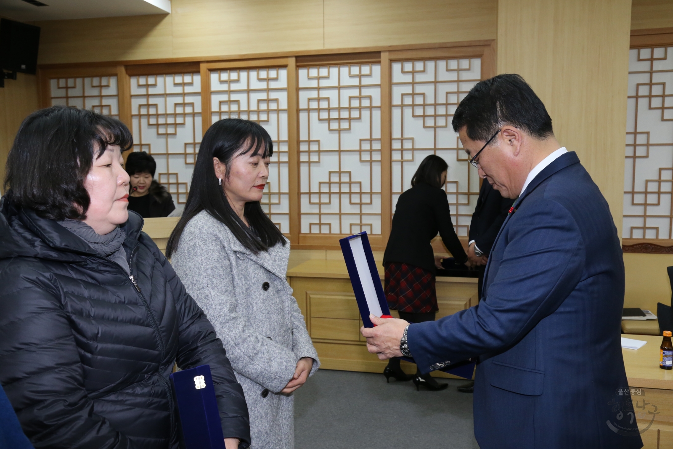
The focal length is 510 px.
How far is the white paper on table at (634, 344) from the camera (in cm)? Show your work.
Edge pixels: (621, 338), (646, 343)
True size ≈ 11.3 cm
Size in pixels = √((646 − 621)² + (343 − 338)²) = 25 px
Distance from the camera = focal length × true size ÷ size in pixels = 510 × 11.3 ÷ 25 = 230.5 cm
